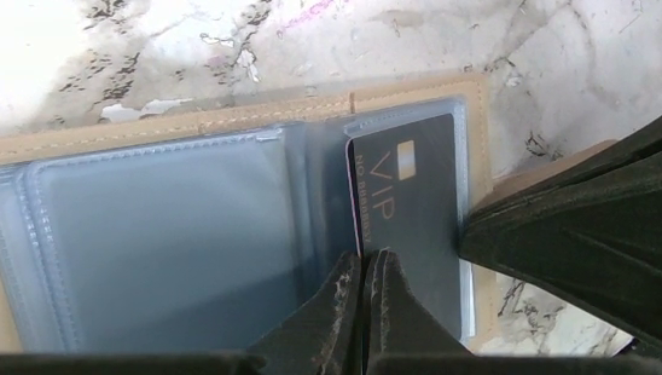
**Question:** From where this photo was taken, how far away is the surface at (x=515, y=169)?
**Answer:** 20 cm.

**Question:** What's the as-the-crow-flies distance from the surface at (x=458, y=46) to the surface at (x=6, y=45)?
**Answer:** 13 cm.

**Question:** Range to the surface at (x=654, y=288)?
**Answer:** 15 cm.

**Question:** Of the surface at (x=621, y=269) and the surface at (x=6, y=45), which lies nearer to the camera?
**Answer:** The surface at (x=6, y=45).

**Question:** What's the distance between the surface at (x=654, y=288) and the surface at (x=515, y=169)?
**Answer:** 7 cm.

**Question:** How far does the camera sit from the surface at (x=458, y=46)?
**Answer:** 18 cm.

**Question:** If you measured straight from the surface at (x=621, y=269) to the surface at (x=262, y=87) with a ruler, what would you get?
**Answer:** 12 cm.

